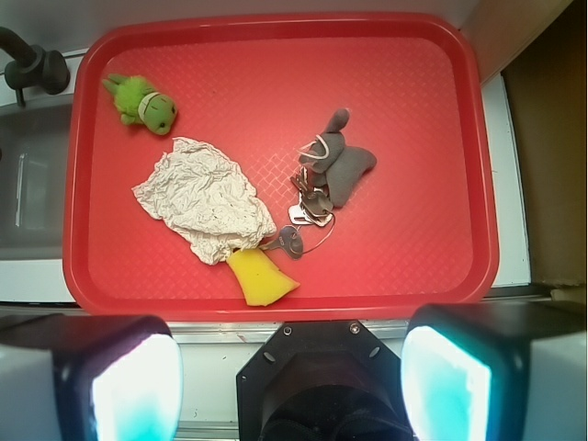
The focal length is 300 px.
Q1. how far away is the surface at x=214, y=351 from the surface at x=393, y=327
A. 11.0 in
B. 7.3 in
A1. B. 7.3 in

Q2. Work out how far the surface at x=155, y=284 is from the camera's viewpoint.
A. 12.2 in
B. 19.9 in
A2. A. 12.2 in

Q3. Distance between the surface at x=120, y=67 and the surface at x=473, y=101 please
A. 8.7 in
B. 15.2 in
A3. B. 15.2 in

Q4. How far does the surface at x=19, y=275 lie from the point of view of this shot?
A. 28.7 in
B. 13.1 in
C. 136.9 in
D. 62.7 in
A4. B. 13.1 in

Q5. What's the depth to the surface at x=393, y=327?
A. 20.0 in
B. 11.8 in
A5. B. 11.8 in

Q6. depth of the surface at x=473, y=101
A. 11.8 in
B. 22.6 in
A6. A. 11.8 in

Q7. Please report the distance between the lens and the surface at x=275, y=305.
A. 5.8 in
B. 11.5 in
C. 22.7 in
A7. B. 11.5 in

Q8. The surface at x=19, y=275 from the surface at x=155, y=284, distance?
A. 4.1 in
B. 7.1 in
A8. B. 7.1 in

